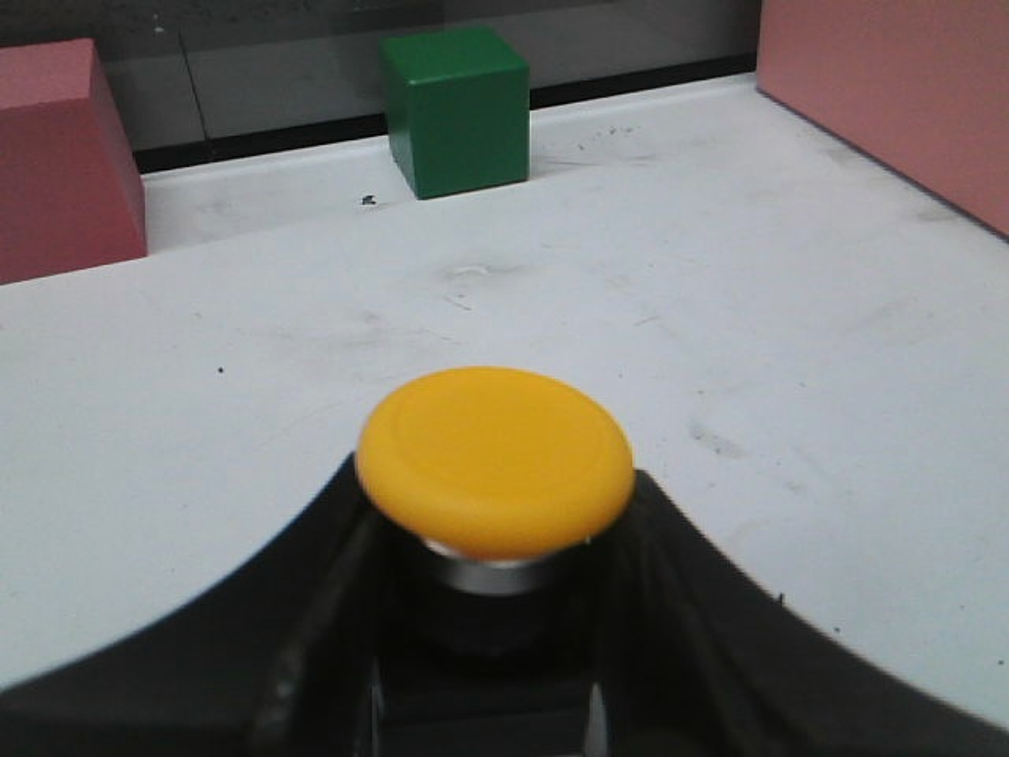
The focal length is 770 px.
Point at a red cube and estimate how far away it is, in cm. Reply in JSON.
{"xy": [71, 188], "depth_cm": 26.0}
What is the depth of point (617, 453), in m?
0.11
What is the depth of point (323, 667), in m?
0.08
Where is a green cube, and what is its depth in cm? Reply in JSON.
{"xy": [457, 82], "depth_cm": 29.0}
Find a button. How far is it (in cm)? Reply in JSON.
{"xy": [498, 464], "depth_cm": 10.3}
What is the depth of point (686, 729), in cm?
7.6
